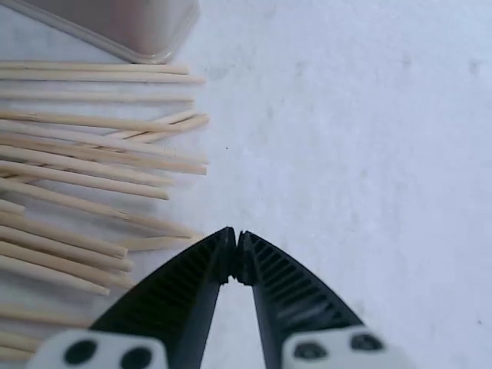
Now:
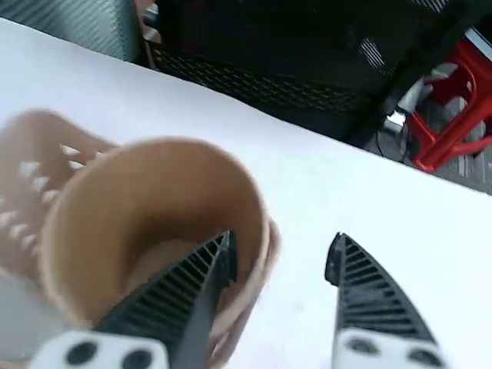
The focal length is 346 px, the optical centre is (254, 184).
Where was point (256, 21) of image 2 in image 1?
out of view
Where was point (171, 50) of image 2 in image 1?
out of view
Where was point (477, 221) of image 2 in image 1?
out of view
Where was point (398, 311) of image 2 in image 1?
on the gripper
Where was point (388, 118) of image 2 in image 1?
out of view
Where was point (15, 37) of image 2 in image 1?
out of view
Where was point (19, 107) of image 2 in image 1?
out of view
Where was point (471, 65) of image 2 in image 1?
out of view
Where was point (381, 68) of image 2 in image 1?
out of view
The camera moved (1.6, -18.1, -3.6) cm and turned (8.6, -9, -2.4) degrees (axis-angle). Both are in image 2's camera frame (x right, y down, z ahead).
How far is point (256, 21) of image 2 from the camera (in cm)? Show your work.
Match in image 1: out of view, so can't triangulate
Depth ~ 49.1 cm
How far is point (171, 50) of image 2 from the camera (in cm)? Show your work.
Match in image 1: out of view, so can't triangulate
Depth ~ 60.6 cm
